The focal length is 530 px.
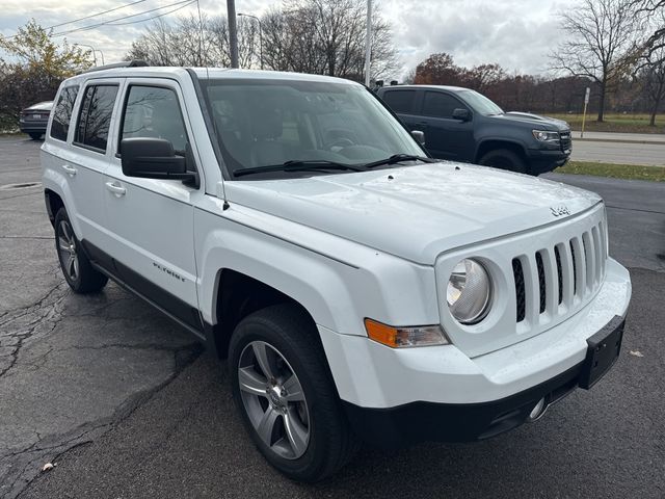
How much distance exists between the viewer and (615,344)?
247 cm

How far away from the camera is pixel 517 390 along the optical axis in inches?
77.1

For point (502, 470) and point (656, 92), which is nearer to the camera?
point (502, 470)

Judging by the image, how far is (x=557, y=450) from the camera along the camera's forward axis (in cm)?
277

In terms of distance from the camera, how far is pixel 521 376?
6.43 feet

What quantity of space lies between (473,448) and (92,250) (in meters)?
3.17

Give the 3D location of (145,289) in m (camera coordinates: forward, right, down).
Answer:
(3.47, -1.22, 0.26)

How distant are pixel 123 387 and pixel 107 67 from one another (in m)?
2.67

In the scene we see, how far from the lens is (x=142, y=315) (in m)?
4.46

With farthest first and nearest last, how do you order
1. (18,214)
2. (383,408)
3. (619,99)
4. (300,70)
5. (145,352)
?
1. (619,99)
2. (300,70)
3. (18,214)
4. (145,352)
5. (383,408)

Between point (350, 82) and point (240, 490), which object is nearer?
point (240, 490)

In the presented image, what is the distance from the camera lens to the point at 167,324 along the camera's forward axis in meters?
4.28

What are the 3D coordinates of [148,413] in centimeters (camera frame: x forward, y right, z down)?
(307, -107, 95)

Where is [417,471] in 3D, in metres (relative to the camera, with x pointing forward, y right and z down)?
(2.61, 0.42, 1.09)

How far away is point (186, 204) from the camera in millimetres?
2855

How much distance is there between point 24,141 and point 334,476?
23628 mm

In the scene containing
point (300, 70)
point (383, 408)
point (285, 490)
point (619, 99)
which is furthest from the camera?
point (619, 99)

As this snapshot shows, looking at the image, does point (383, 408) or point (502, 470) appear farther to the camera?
point (502, 470)

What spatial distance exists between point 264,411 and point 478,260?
1396 mm

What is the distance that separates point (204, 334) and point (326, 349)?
111cm

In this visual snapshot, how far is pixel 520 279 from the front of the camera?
7.11 feet

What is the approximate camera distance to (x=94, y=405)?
315cm

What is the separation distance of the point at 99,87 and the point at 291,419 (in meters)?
3.08
